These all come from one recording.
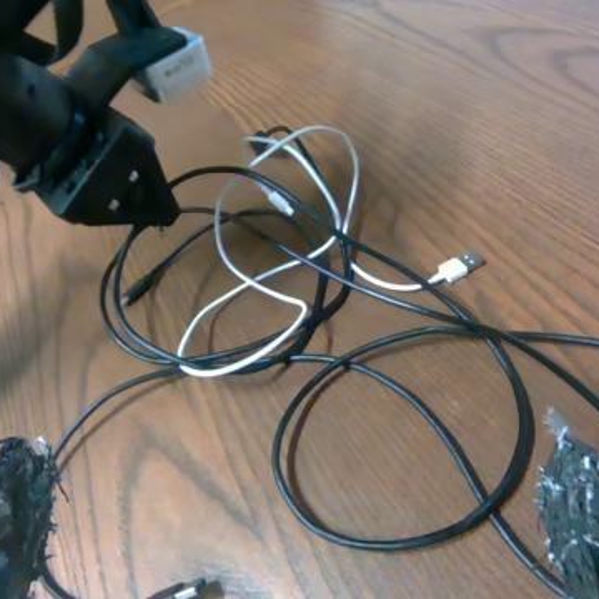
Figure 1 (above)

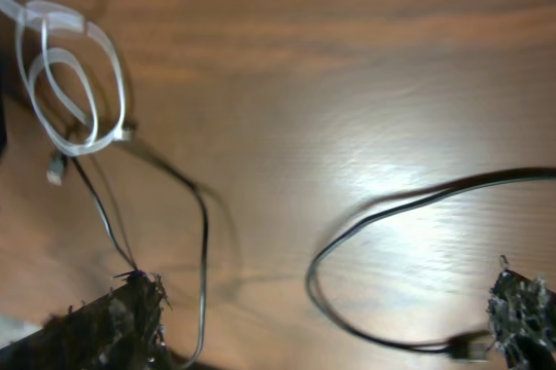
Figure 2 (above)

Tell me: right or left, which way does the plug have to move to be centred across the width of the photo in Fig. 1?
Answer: right
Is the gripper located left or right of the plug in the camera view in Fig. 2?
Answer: left
